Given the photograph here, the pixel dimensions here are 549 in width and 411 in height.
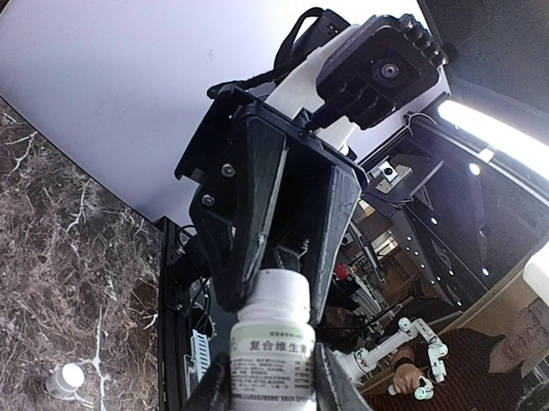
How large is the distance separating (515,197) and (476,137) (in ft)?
11.34

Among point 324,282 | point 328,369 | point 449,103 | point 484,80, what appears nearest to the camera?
point 328,369

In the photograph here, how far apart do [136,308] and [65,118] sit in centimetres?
48.4

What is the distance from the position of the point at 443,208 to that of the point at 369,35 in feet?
17.61

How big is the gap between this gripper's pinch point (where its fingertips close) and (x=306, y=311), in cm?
2.2

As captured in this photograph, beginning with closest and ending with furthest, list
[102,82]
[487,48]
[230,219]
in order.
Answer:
[230,219], [102,82], [487,48]

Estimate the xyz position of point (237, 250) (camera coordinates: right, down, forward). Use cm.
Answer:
(-1.1, 1.5, 10.3)

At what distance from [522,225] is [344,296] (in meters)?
2.60

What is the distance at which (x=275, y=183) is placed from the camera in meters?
0.12

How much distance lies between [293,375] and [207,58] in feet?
2.20

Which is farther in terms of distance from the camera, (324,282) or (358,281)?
(358,281)

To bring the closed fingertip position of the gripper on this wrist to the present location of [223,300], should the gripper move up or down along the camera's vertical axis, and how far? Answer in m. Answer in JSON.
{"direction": "up", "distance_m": 0.021}

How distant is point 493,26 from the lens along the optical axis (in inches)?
71.20

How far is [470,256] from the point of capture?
4196 mm

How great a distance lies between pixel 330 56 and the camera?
125 millimetres

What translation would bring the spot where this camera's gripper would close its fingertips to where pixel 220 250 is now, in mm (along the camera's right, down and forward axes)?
(-22, -36, 28)

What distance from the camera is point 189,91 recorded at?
63.4cm

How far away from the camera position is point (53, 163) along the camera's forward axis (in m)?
0.51

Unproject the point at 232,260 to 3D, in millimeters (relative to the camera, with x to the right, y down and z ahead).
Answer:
(-13, 19, 103)

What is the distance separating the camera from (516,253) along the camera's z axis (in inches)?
119.72

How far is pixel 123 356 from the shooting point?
377 millimetres

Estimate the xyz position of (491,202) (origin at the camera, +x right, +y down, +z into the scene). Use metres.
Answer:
(3.142, -0.059, 3.309)

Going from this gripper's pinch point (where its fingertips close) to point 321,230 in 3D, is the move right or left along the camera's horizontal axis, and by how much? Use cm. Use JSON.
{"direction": "right", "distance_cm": 2.1}

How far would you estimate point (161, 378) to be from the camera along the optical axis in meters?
0.41

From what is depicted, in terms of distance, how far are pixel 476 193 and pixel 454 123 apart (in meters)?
3.83

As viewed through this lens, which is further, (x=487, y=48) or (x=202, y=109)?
(x=487, y=48)

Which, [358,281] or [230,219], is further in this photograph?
[358,281]
